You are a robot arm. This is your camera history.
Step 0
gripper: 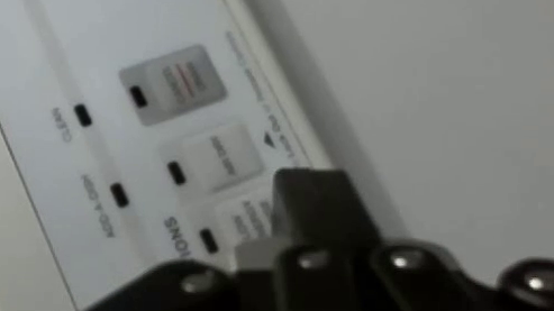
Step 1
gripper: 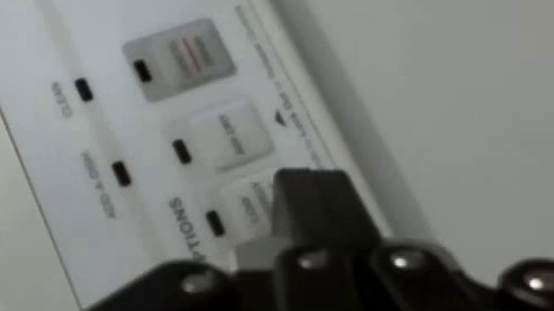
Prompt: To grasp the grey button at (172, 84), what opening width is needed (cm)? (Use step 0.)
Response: The true width of the grey button at (172, 84) is 1.7 cm.

